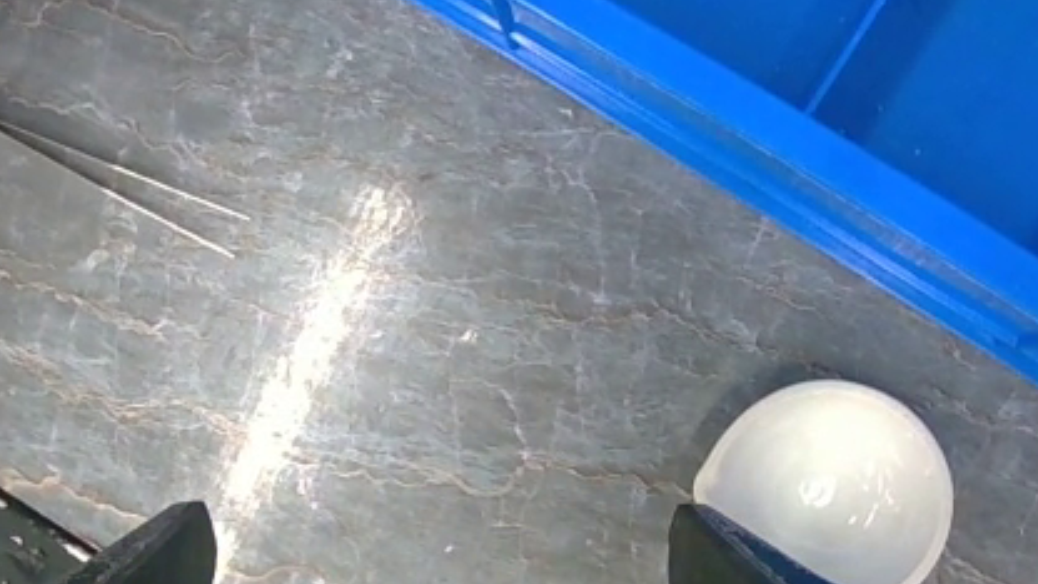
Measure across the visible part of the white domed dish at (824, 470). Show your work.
Real size ≈ 6.2 cm
Edge pixels: (741, 417), (943, 540)
Size in pixels = √((943 - 741)² + (540 - 417)²) = 237 px
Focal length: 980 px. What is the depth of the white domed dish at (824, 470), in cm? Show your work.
Distance = focal length · real size / size in pixels = 980 · 6.2 / 237 = 25.6 cm
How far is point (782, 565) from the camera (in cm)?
11.5
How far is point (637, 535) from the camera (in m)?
0.296
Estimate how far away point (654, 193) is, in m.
0.290
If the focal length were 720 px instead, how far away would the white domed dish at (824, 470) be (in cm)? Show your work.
Distance = focal length · real size / size in pixels = 720 · 6.2 / 237 = 18.8 cm
